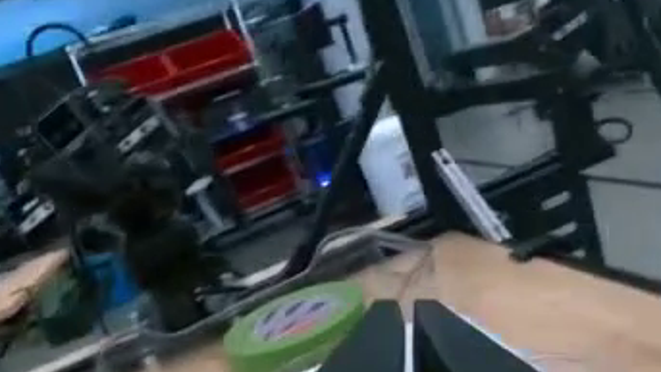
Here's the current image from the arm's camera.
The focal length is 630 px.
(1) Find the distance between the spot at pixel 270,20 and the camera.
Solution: Approximately 503.7 centimeters
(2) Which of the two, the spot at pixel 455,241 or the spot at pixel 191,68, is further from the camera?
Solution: The spot at pixel 191,68
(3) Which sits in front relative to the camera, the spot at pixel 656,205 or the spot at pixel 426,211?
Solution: The spot at pixel 426,211
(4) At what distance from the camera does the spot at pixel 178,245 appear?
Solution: Approximately 72.2 centimeters
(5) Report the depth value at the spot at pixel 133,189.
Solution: Approximately 58.2 centimeters
